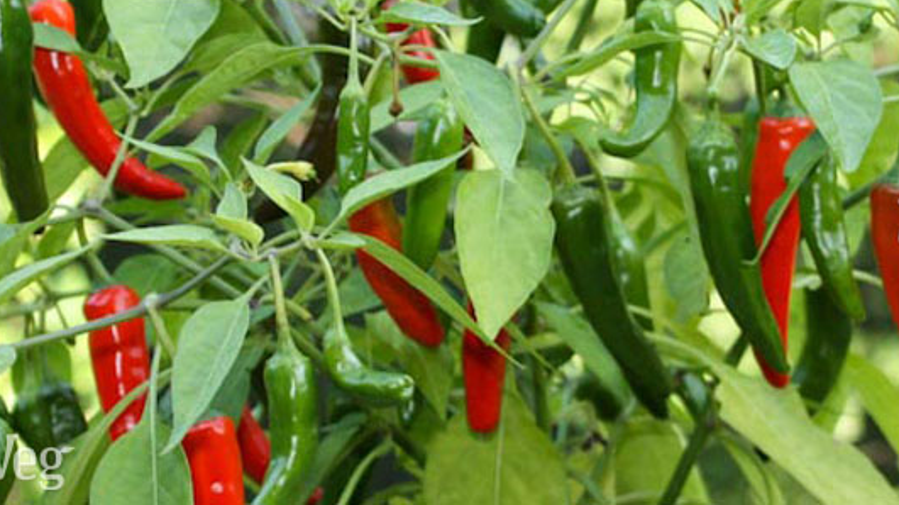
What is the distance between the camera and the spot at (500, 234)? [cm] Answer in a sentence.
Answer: That's 68.4 centimeters.
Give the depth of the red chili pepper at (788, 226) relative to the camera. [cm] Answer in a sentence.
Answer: The camera is 79.9 centimeters from the red chili pepper at (788, 226).
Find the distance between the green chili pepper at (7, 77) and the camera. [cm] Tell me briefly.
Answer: Somewhere near 75.8 centimeters.
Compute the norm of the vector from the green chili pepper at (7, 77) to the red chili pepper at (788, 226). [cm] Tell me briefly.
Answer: Roughly 24.6 centimeters in a straight line.
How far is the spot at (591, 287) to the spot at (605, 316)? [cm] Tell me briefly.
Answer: Looks like 1.2 centimeters.
